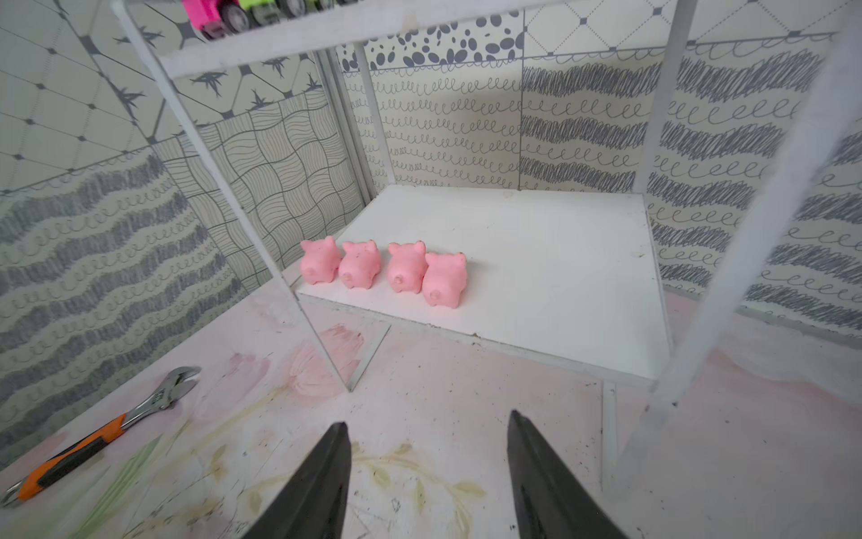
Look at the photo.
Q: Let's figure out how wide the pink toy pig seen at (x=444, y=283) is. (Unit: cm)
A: Around 3.2cm, I'd say.
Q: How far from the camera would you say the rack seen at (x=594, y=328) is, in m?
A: 0.192m.
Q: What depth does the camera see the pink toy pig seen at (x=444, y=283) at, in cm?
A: 21.3cm or so.
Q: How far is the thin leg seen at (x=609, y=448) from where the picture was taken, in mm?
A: About 284mm from the camera.
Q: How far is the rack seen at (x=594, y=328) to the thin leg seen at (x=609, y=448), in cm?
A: roughly 16.7cm
